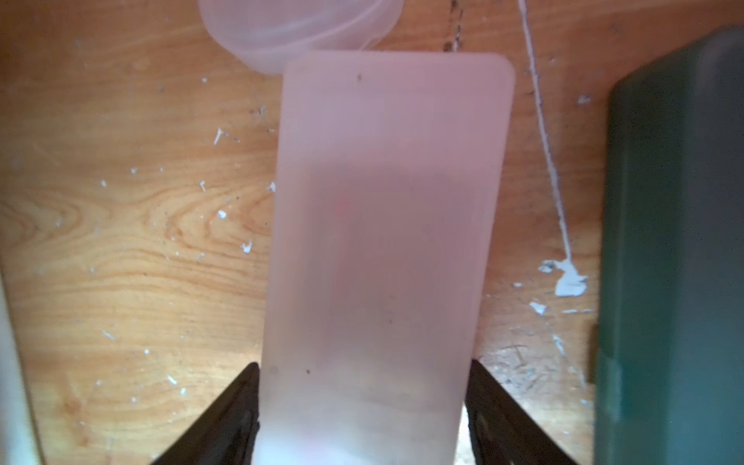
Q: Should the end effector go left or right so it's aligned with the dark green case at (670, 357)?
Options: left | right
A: right
